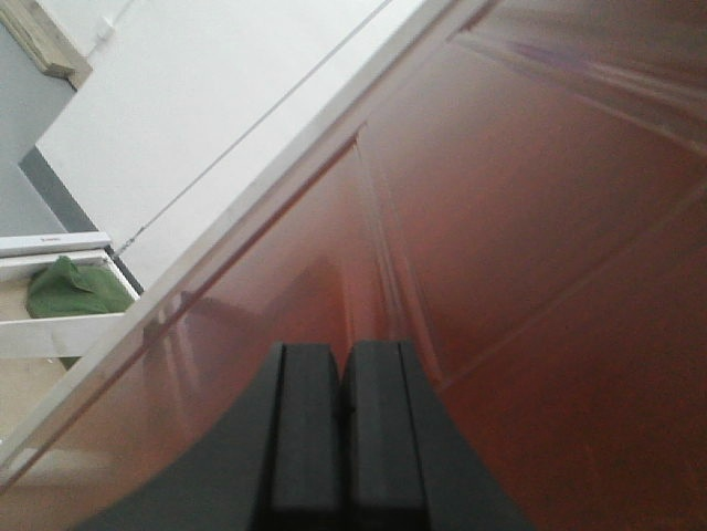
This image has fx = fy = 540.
Question: closer one? the brown door near (530, 221) / the point at (656, 440)
Answer: Going with the point at (656, 440).

Question: How far away from the viewer does the point at (422, 211) sit? Give it in millimetres.
Answer: Maybe 192 mm.

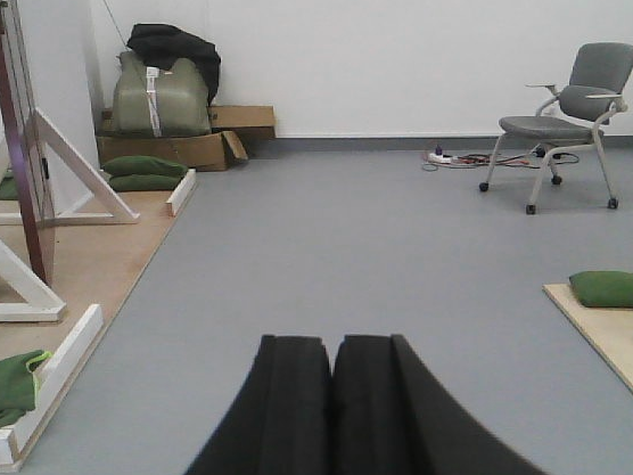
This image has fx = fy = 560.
Question: How far away from the viewer does the point at (540, 178) sit? Give it in millimetres.
Answer: Maybe 2882 mm.

